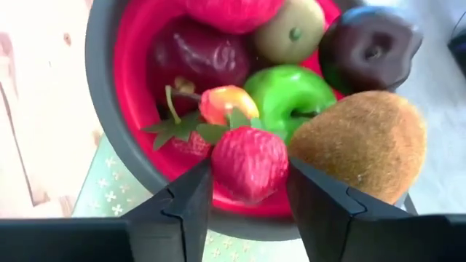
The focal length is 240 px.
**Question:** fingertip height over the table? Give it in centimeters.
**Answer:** 23.0 cm

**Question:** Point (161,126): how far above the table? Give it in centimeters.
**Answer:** 19.4 cm

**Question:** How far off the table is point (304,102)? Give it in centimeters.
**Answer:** 20.8 cm

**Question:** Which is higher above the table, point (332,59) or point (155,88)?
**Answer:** point (332,59)

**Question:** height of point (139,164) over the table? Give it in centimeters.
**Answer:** 21.6 cm

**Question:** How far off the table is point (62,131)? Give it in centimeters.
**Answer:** 0.0 cm

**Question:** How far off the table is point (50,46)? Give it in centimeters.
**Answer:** 0.0 cm

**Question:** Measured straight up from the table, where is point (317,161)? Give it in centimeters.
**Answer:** 24.1 cm

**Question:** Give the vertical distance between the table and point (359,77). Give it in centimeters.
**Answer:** 22.8 cm

